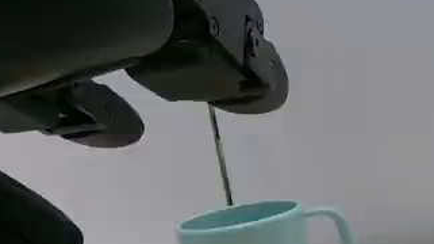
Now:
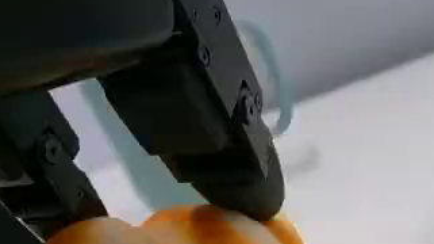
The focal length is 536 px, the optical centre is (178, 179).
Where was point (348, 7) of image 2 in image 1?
[392, 204]
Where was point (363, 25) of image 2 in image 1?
[402, 221]
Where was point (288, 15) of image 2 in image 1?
[339, 199]
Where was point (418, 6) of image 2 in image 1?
out of view
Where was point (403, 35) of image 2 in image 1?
out of view
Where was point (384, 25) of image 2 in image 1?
[421, 225]
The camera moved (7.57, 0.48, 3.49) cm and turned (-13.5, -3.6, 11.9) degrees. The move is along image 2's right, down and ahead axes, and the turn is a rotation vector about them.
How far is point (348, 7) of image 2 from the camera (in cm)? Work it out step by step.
In image 1: (392, 204)
Lens distortion: small
With the camera's turn undone = (392, 204) rotated by (13.5, 3.6, -11.9) degrees = (426, 25)
Parallax in x = 426 - 348 = 78 px
Pixels from centre = 426 - 178 = 248 px
Depth = (focal length * move right - pixels from centre * move ahead) / parallax = (536 * 7.57 - 248 * 3.49) / 78 = (4057.52 - 865.52) / 78 = 3192 / 78 = 40.9 cm
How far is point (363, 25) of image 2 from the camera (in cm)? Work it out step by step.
In image 1: (402, 221)
Lens distortion: small
With the camera's turn undone = (402, 221) rotated by (13.5, 3.6, -11.9) degrees = (438, 41)
Parallax in x = 438 - 363 = 75 px
Pixels from centre = 438 - 178 = 260 px
Depth = (focal length * move right - pixels from centre * move ahead) / parallax = (536 * 7.57 - 260 * 3.49) / 75 = (4057.52 - 907.4) / 75 = 3150.12 / 75 = 42.0 cm
